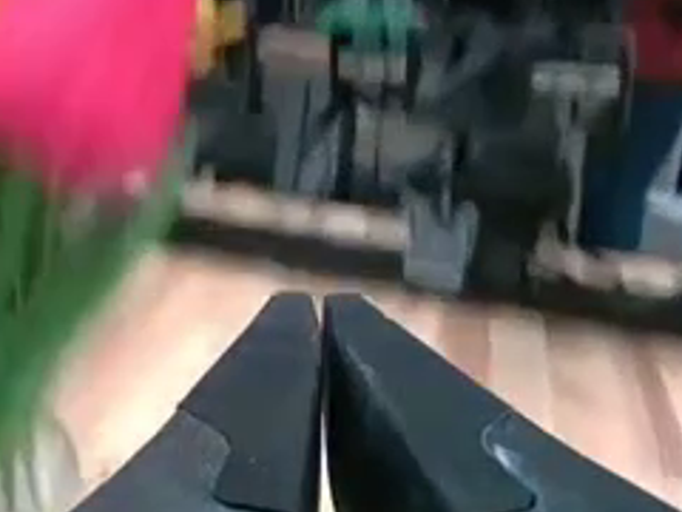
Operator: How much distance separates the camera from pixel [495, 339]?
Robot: Approx. 0.787 m
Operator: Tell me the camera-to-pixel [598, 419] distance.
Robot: Approx. 0.691 m
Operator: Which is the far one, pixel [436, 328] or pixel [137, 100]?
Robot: Pixel [436, 328]
